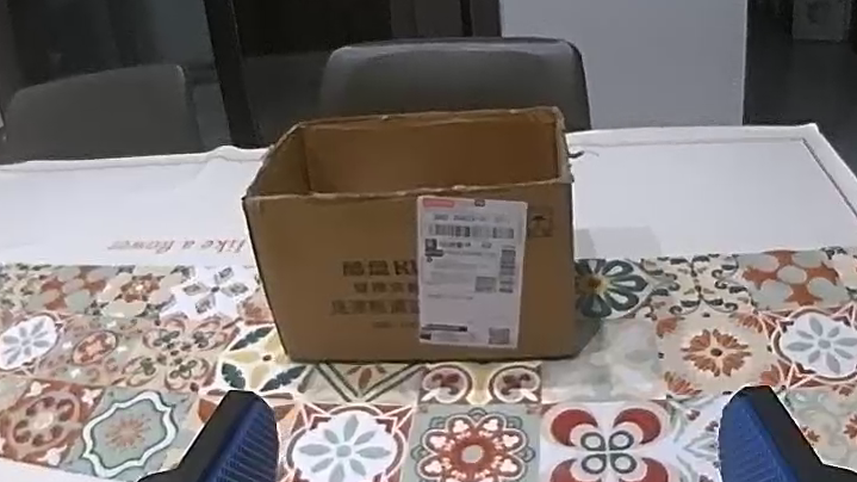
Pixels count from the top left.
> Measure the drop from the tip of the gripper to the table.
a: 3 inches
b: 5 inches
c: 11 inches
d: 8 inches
c: 11 inches
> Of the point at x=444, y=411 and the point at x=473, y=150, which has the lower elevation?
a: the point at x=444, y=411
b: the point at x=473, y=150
a: the point at x=444, y=411
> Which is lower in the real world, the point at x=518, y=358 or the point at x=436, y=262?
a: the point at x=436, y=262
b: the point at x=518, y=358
b: the point at x=518, y=358
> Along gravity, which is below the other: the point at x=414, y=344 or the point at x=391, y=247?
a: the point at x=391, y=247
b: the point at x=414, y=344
b: the point at x=414, y=344
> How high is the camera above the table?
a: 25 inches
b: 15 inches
b: 15 inches
